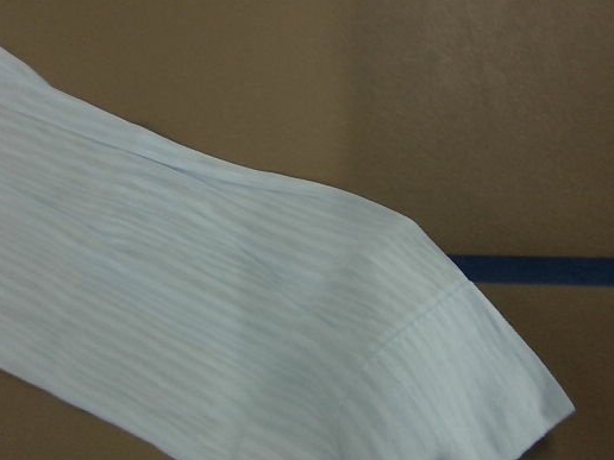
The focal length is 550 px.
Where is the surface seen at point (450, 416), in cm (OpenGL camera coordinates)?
(4.5, -5.9, -17.1)

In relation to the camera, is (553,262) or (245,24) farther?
(245,24)

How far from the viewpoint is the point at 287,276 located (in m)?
0.207

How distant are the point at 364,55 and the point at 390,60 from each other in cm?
1.1

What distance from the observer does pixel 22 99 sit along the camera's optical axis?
0.851ft

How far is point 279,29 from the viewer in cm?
23.1

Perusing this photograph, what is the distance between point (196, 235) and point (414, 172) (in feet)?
0.292

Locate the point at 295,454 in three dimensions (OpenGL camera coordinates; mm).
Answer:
(-4, -79, -192)

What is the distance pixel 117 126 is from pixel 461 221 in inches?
5.91

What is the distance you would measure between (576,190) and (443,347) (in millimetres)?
74

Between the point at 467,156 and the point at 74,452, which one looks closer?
the point at 467,156

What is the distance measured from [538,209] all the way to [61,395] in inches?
7.92

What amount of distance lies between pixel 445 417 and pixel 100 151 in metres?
0.177

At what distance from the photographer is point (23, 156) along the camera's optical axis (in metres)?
0.254

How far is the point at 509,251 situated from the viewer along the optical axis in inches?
7.66

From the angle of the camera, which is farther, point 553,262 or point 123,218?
point 123,218

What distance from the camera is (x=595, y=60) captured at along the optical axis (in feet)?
0.647

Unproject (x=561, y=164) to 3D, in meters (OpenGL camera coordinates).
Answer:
(0.091, 0.023, -0.195)

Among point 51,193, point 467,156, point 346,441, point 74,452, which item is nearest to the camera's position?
point 346,441

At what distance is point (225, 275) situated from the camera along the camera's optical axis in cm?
21.5

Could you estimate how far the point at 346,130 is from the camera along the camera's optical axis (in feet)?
0.711

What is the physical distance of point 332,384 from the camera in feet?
0.616

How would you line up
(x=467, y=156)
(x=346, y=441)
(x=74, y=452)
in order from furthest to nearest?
(x=74, y=452) → (x=467, y=156) → (x=346, y=441)
